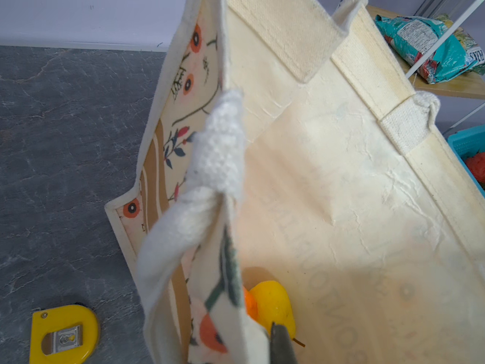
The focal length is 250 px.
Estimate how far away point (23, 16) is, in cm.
37.7
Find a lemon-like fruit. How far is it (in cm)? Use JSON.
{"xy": [269, 293], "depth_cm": 28.0}
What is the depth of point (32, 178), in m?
0.313
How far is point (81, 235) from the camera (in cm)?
30.4
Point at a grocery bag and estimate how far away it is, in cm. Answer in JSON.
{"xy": [303, 182], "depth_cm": 25.9}
